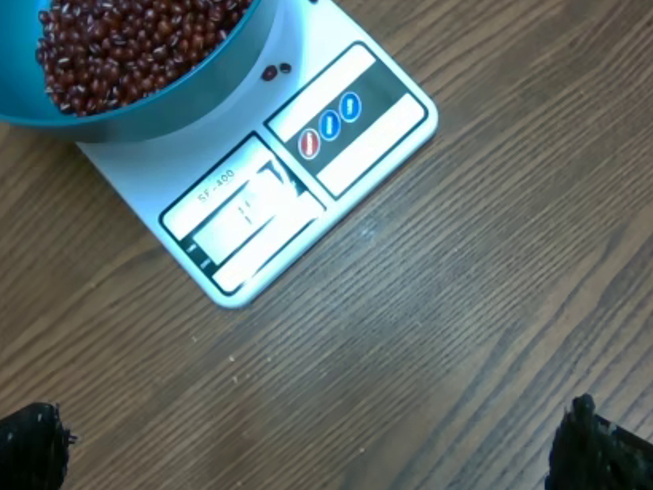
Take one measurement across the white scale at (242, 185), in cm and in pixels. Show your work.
Actual span ~ 15.2 cm
Edge pixels: (153, 233), (373, 40)
Apparent span = sqrt((373 - 153)**2 + (233 - 40)**2) = 293 px
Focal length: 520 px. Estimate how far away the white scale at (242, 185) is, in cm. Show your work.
Distance = focal length * actual span / apparent span = 520 * 15.2 / 293 = 27.0 cm
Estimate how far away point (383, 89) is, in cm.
26.8
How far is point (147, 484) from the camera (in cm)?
26.3
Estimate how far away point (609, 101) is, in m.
0.275
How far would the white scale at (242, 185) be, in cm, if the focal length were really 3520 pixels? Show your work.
Distance = focal length * actual span / apparent span = 3520 * 15.2 / 293 = 182.6 cm
